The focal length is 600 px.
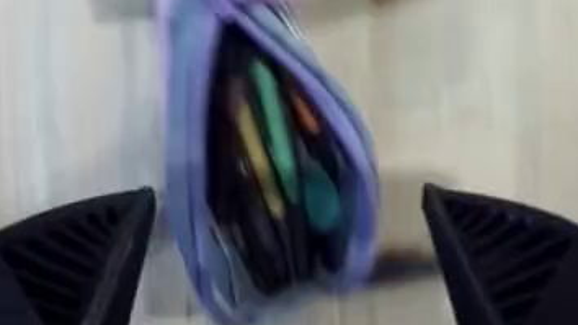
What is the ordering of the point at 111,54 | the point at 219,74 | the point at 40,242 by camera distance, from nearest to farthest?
the point at 40,242, the point at 219,74, the point at 111,54

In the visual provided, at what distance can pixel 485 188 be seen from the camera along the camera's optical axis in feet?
1.26

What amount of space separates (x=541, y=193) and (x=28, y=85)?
331 mm

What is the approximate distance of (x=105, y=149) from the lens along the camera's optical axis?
0.37m

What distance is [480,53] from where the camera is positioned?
38.0 centimetres

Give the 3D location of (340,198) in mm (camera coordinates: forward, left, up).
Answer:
(317, -27, -19)

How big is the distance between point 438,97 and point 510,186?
0.241 ft

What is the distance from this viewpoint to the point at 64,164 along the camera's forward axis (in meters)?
0.37

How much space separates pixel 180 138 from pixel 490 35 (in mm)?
213

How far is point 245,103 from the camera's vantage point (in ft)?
1.13

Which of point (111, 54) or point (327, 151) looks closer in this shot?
point (327, 151)

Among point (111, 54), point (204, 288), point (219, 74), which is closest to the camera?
point (204, 288)

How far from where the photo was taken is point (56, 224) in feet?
0.53

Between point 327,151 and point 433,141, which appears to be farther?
point 433,141

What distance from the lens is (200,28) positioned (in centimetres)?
28.8

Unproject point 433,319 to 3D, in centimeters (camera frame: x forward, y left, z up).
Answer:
(38.4, -9.2, -10.0)

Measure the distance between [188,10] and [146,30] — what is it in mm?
83

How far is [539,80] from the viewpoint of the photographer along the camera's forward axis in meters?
0.38

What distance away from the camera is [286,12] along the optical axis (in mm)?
304

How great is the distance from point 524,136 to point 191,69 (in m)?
0.22

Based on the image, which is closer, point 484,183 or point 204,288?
point 204,288

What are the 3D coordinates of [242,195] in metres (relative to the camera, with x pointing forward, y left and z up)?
(0.349, 0.027, -0.019)
